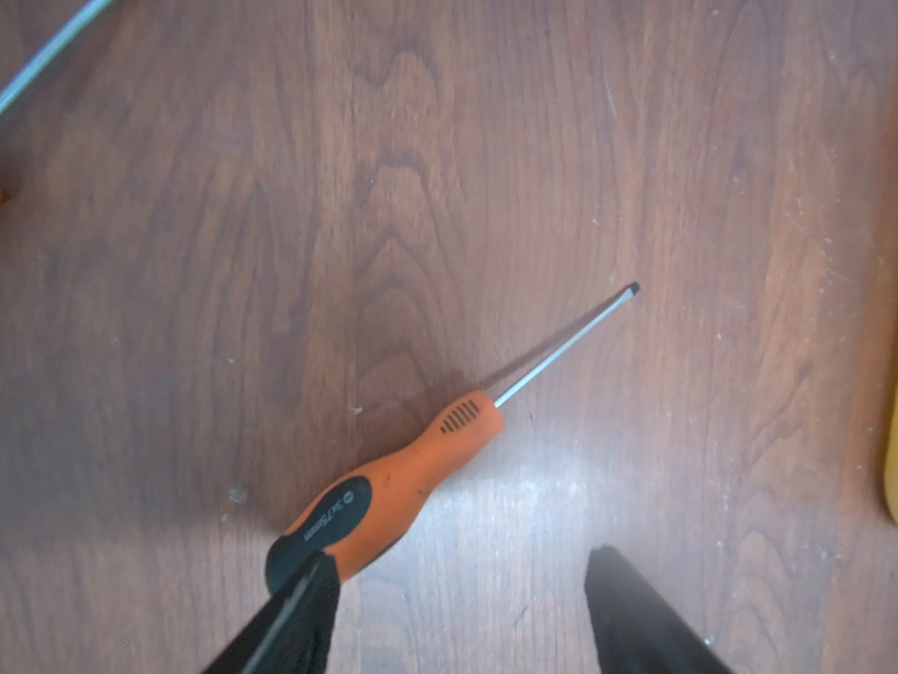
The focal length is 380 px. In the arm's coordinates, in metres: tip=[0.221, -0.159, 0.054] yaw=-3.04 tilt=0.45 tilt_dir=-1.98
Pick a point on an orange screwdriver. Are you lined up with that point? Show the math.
Orange screwdriver: pixel (356, 520)
Where the gripper would land: (437, 484)
Offset right in the image ≈ -0.028 m
Offset up in the image ≈ 0.004 m
Image right, in the arm's axes = (cos(yaw), sin(yaw)) = (cos(-3.04), sin(-3.04)) = (-0.995, -0.101)
Image up, in the arm's axes = (-sin(yaw), cos(yaw)) = (0.101, -0.995)
Move = offset right * image right + offset up * image up = -0.028 * (-0.995, -0.101) + 0.004 * (0.101, -0.995) = (0.028, -0.001) m
Goal = tip + move = (0.221, -0.159) + (0.028, -0.001) = (0.249, -0.160) m
Distance to move = sqrt(0.028^2 + (-0.001)^2) = 0.028 m
Lined up (within 0.02 m)? 0.028 >= 0.02, so no
